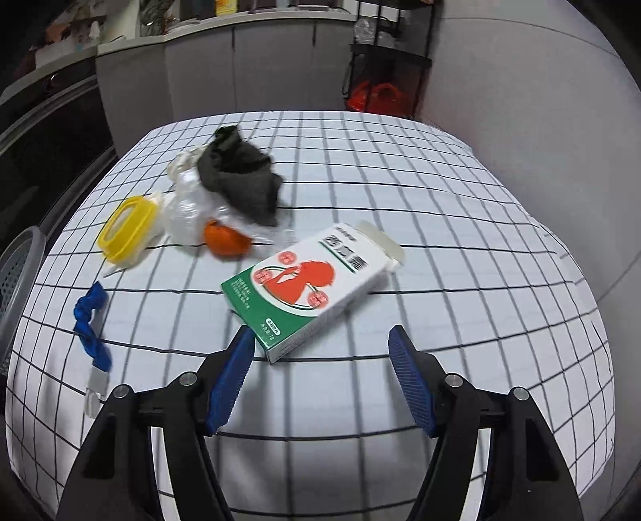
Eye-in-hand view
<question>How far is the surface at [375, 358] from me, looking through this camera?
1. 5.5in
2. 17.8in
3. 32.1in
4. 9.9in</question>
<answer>1</answer>
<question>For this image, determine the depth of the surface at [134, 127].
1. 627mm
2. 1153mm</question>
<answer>1</answer>
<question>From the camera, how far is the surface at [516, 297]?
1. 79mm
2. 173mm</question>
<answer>2</answer>
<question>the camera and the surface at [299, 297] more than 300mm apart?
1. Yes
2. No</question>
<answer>2</answer>
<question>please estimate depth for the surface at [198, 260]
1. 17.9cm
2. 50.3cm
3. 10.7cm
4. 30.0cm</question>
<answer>1</answer>
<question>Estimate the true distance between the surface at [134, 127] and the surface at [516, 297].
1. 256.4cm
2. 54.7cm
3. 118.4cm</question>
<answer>3</answer>
